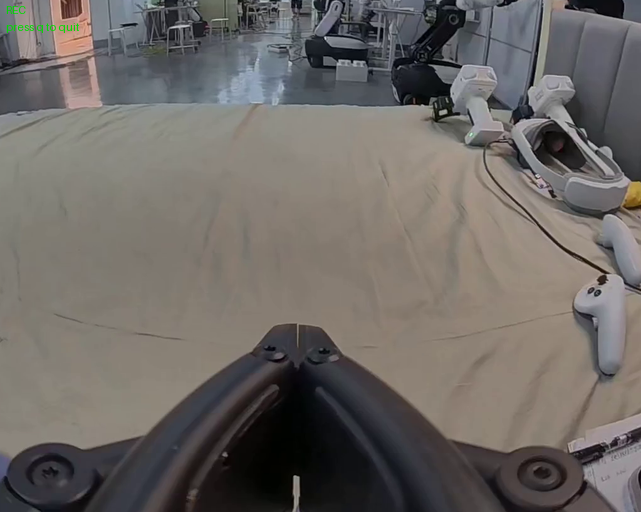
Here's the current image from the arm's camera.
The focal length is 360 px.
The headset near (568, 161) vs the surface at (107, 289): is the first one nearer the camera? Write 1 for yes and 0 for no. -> 0
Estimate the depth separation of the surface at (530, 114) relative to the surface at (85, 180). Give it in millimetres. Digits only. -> 255
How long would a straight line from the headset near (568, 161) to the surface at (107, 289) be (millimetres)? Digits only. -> 862
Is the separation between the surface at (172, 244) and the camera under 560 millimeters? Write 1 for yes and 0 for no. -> 1
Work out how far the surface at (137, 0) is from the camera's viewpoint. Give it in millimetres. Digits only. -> 4777
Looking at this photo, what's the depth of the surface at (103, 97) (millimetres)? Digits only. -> 2802
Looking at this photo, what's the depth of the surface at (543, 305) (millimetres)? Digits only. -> 375
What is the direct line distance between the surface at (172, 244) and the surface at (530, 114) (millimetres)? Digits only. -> 905
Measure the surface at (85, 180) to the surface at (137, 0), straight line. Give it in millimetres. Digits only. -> 6832
